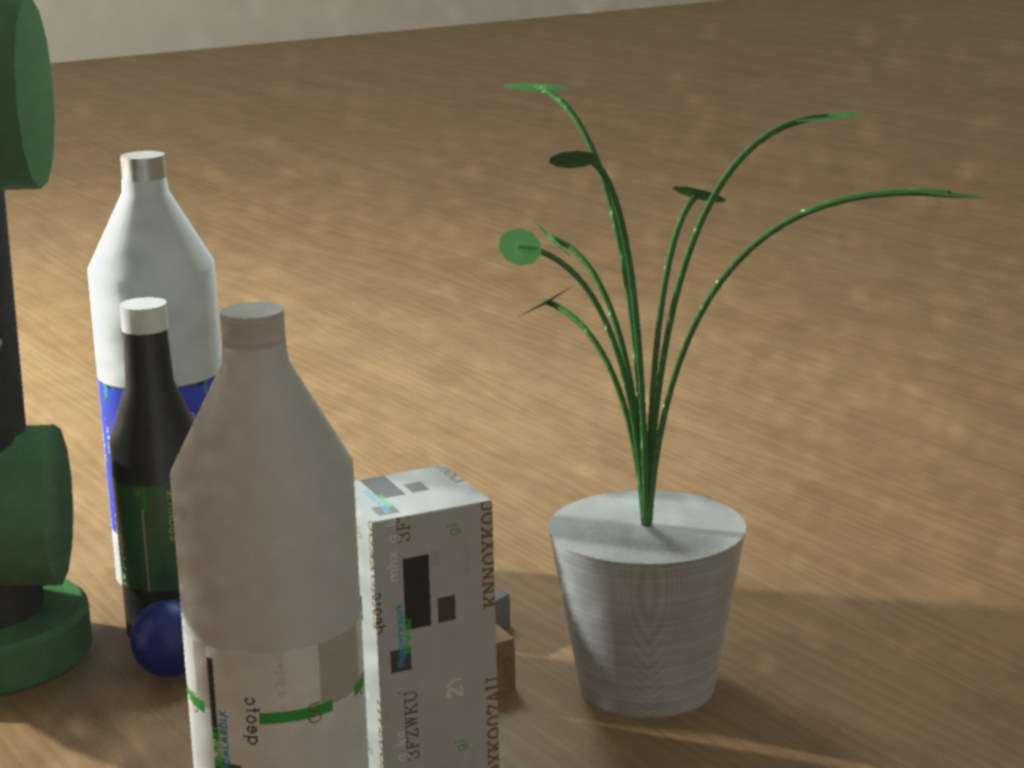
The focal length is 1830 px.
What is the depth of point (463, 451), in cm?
160.1
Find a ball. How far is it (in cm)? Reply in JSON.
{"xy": [159, 639], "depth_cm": 116.6}
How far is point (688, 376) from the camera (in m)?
1.797
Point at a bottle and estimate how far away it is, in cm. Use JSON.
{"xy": [146, 458], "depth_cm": 119.7}
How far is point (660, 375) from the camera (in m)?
1.102
